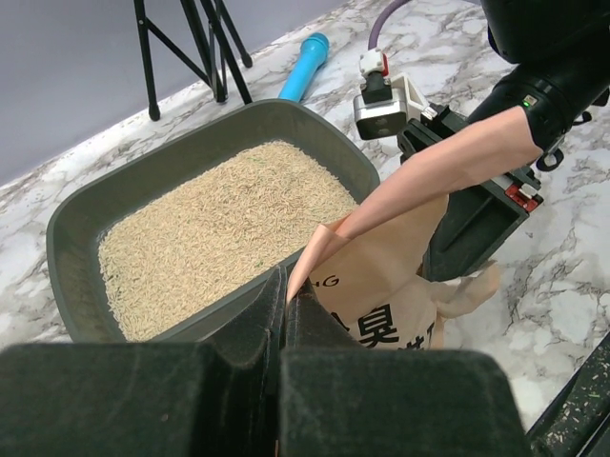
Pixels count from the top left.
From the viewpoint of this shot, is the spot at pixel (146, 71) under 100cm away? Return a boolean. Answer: true
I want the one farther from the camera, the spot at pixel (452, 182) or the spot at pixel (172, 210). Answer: spot at pixel (172, 210)
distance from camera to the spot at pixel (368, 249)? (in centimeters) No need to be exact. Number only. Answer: 15
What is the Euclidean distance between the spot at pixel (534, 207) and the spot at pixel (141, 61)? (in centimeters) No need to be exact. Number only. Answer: 63
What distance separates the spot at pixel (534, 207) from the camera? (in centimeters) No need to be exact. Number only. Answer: 23
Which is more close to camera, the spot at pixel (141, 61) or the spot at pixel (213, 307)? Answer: spot at pixel (213, 307)
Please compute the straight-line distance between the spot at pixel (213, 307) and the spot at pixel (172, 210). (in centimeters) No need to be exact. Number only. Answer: 21
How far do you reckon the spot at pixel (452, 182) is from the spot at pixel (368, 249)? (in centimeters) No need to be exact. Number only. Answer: 4
